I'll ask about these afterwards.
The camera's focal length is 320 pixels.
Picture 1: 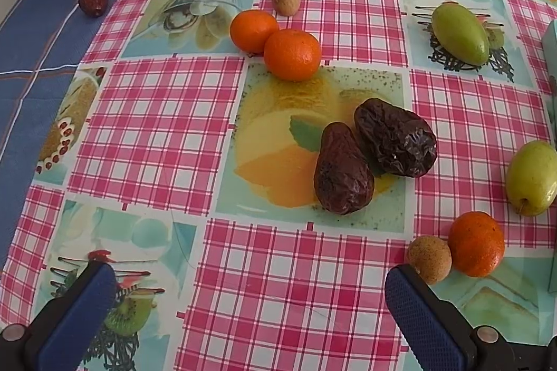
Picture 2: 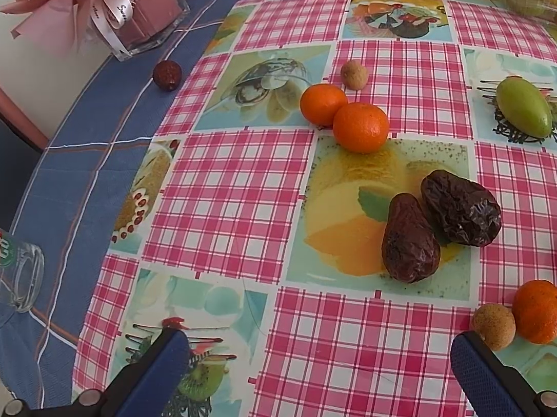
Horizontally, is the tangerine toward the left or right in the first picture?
right
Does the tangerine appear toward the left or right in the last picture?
right
